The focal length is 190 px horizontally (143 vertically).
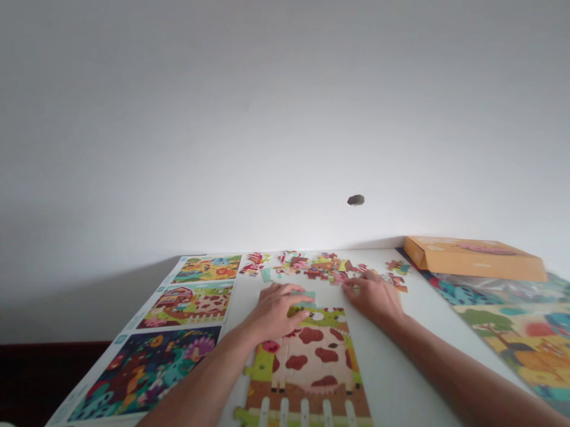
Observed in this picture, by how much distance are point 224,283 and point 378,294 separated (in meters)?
0.337

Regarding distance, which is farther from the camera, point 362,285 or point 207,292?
point 207,292

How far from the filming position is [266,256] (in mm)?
546

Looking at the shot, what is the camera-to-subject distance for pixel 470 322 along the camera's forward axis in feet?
1.047

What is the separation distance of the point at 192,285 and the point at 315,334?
0.305 meters

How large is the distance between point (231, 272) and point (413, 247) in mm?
482

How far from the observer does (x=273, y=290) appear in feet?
1.257

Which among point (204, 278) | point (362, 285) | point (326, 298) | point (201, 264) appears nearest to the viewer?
point (362, 285)

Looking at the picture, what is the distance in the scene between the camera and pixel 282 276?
1.519ft

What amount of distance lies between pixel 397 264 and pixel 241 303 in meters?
0.403

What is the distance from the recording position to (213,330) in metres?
0.338

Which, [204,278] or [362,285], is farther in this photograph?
[204,278]

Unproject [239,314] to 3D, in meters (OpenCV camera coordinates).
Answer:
(-0.086, 0.257, 0.364)

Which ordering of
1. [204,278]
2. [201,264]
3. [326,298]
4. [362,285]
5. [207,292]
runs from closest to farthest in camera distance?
1. [362,285]
2. [326,298]
3. [207,292]
4. [204,278]
5. [201,264]

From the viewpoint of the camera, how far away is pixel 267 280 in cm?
45.0

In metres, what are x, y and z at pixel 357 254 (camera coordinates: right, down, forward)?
(0.211, 0.157, 0.533)

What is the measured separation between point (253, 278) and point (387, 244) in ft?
1.330

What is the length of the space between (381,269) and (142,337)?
51.8cm

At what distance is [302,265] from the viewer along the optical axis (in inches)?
19.35

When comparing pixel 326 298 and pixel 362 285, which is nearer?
pixel 362 285

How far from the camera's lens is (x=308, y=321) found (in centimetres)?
34.3

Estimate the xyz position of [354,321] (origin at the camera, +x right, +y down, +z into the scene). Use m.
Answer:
(0.127, 0.261, 0.335)

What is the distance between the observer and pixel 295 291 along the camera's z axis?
1.318 ft
